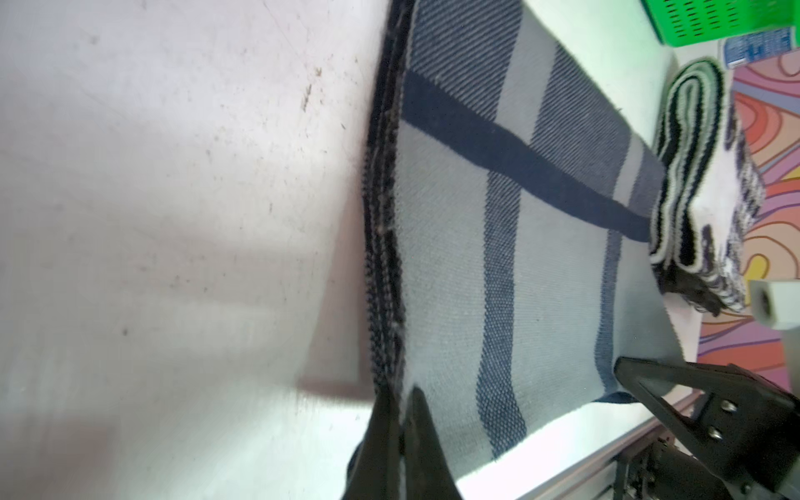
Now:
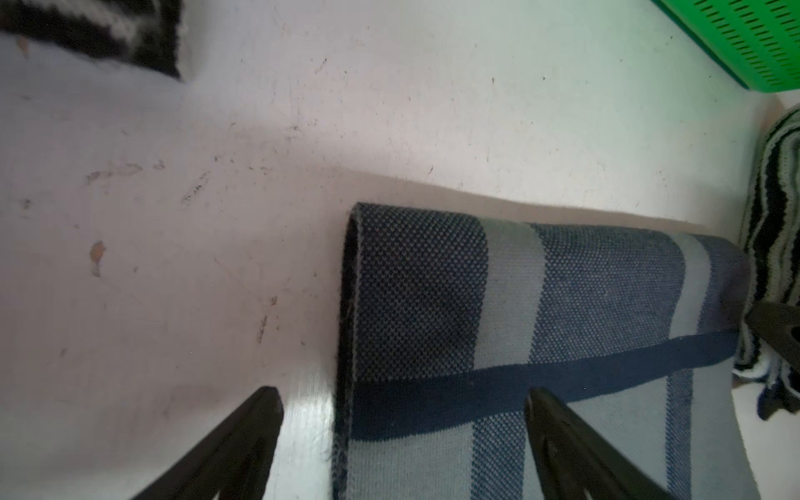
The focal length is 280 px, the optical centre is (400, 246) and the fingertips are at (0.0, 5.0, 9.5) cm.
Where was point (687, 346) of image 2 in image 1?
[621, 214]
